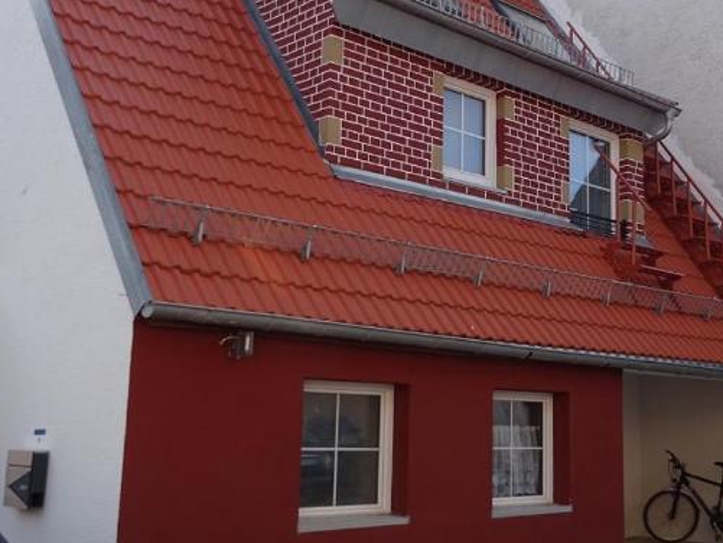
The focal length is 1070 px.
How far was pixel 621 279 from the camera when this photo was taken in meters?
11.2

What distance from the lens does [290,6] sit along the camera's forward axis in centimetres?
998

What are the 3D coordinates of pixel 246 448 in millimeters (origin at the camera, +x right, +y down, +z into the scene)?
(-749, 1165, 7238)

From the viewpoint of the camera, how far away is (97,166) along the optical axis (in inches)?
289

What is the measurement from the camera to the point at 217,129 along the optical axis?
8.52 meters

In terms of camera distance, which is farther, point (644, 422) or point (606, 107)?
point (644, 422)

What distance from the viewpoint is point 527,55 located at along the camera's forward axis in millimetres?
10781

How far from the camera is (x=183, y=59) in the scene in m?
8.93

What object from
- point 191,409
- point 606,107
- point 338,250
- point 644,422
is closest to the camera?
point 191,409

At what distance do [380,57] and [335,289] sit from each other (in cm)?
284

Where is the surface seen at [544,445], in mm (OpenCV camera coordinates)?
(1691, 1603, 9769)

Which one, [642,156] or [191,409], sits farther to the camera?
[642,156]

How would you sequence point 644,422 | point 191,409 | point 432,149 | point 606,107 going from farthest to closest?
1. point 644,422
2. point 606,107
3. point 432,149
4. point 191,409

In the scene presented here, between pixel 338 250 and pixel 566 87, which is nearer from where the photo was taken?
pixel 338 250

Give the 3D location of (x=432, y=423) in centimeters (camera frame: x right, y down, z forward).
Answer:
(56, 119, 841)

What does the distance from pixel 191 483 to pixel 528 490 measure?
3811 mm

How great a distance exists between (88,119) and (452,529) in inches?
163

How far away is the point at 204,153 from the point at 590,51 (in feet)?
30.0

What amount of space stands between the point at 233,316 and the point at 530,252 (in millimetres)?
4119

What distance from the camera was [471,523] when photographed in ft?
28.4

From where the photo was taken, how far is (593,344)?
9.57m

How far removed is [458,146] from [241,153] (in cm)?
287

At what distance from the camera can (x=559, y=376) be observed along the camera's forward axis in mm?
9488
